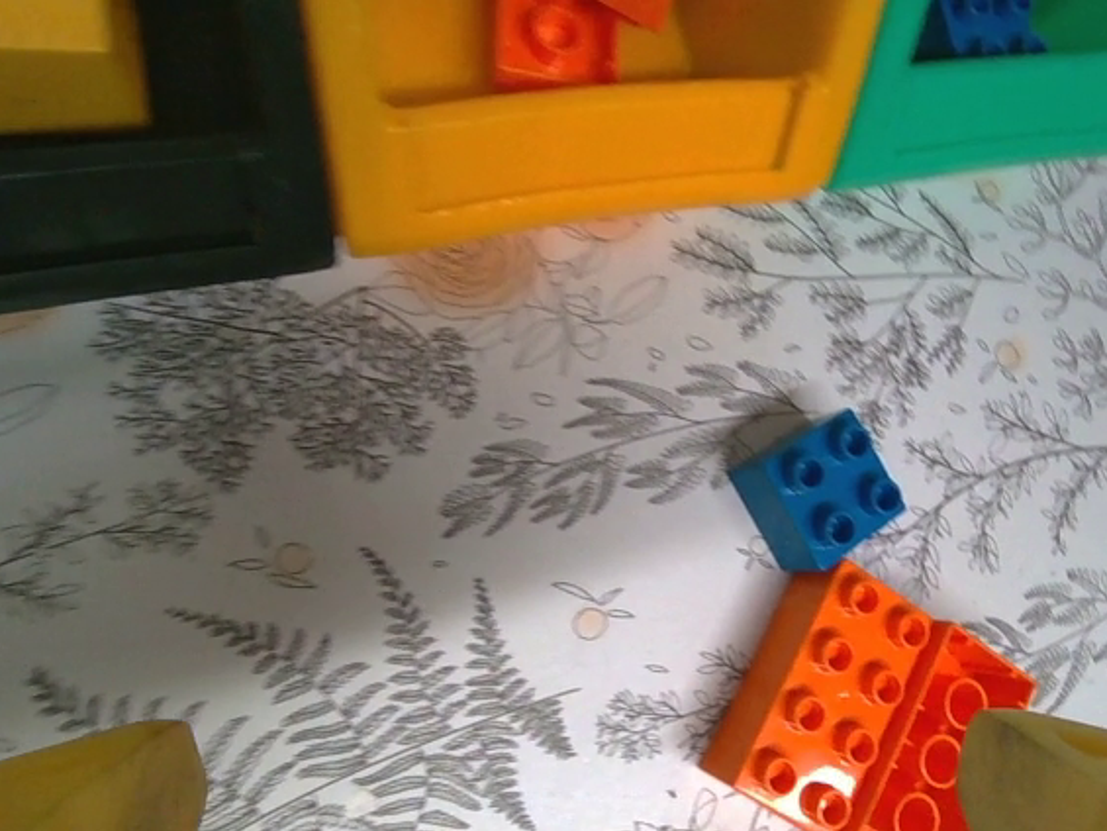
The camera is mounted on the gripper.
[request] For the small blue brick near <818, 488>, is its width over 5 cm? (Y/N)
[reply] N
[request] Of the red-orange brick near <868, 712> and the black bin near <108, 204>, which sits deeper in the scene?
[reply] the red-orange brick
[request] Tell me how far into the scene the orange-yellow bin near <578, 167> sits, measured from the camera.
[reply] 16.6 cm
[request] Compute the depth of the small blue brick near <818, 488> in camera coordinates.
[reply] 18.9 cm
